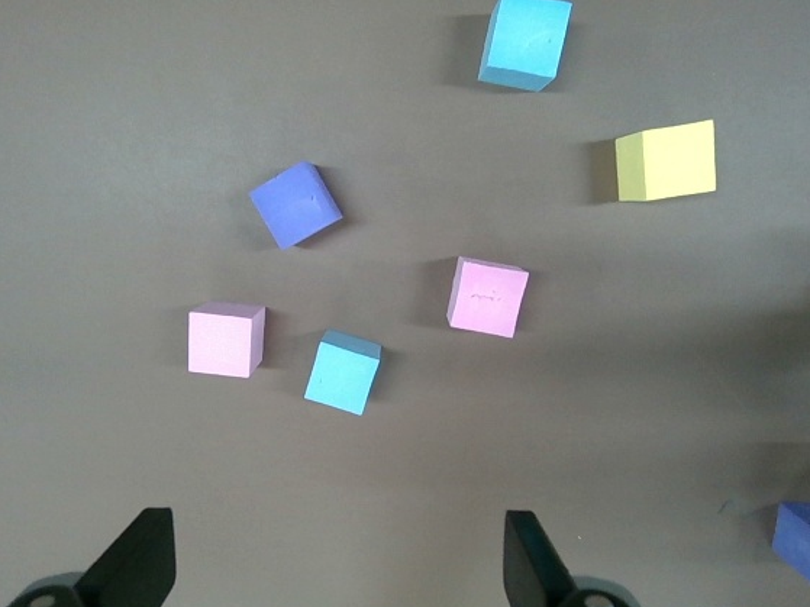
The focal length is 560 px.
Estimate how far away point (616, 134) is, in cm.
54.3
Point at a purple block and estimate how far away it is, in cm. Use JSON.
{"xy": [297, 207], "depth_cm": 51.2}
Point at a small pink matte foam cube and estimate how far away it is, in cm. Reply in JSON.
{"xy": [487, 294], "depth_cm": 52.2}
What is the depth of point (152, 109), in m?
0.55
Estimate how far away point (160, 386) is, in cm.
61.8
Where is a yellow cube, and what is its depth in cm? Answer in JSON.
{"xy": [667, 161], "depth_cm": 48.7}
